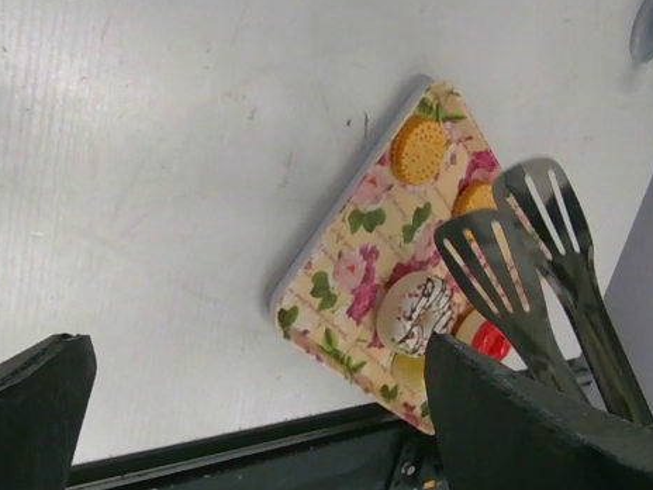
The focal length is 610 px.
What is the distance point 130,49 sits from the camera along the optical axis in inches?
11.79

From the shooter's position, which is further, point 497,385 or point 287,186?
point 287,186

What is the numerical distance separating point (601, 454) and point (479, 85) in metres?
0.45

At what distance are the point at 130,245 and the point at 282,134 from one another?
116mm

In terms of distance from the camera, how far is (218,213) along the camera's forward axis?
1.207ft

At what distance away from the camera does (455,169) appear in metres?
0.50

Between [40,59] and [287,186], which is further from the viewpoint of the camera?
[287,186]

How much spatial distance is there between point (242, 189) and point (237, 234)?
29 millimetres

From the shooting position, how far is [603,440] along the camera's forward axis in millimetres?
84

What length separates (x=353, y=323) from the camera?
48.4cm

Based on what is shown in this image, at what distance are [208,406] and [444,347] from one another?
31.4 cm

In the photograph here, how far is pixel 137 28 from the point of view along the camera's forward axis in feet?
0.98

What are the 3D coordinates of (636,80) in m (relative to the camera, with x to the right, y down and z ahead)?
(0.307, -0.163, 0.651)

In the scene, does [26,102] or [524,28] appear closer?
[26,102]

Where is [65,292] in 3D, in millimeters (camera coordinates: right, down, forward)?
(-142, 26, 317)

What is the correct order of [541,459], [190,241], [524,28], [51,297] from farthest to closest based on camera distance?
1. [524,28]
2. [190,241]
3. [51,297]
4. [541,459]

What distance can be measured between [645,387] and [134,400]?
2.313 feet

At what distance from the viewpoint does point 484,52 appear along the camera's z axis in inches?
18.93

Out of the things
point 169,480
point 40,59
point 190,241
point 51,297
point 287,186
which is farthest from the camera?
point 169,480

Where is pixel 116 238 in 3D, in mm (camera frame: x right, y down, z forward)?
(-117, -3, 327)

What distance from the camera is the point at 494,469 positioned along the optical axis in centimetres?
10.6

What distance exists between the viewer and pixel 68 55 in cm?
28.1

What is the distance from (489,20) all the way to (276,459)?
37.7cm
